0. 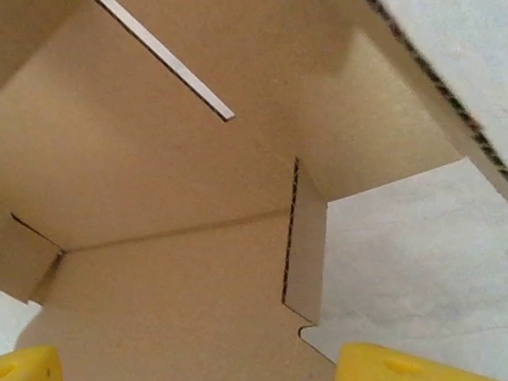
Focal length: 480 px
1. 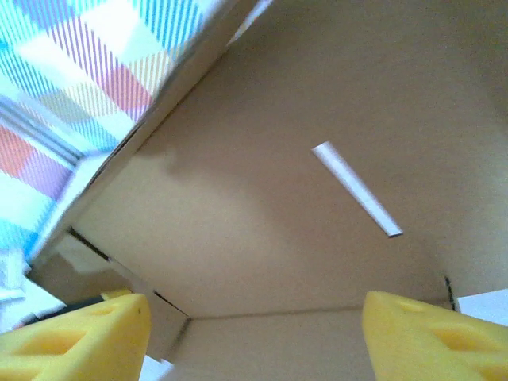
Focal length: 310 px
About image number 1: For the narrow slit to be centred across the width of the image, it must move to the left.
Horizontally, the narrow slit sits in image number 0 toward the left.
